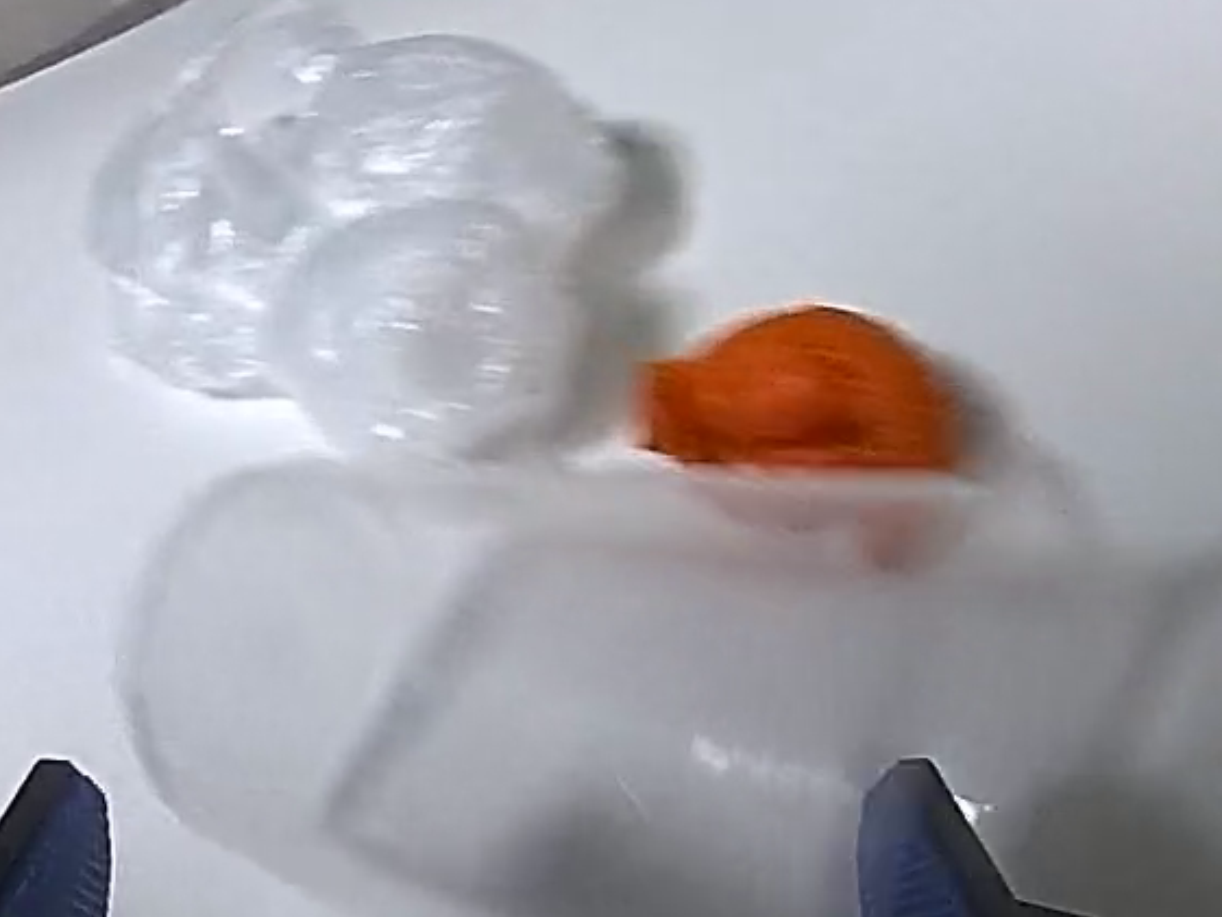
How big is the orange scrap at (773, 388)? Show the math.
Real size ≈ 4.1 cm
Edges: (641, 388), (946, 388)
Size in the image = 946 - 641 = 305 px
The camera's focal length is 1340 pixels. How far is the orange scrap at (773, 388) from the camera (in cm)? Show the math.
Depth = focal length × real size / size in the image = 1340 × 4.1 / 305 = 18.0 cm
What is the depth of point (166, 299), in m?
0.236
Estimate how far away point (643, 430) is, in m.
0.182
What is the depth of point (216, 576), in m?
0.213
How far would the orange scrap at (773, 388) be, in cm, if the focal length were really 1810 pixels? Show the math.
Depth = focal length × real size / size in the image = 1810 × 4.1 / 305 = 24.3 cm
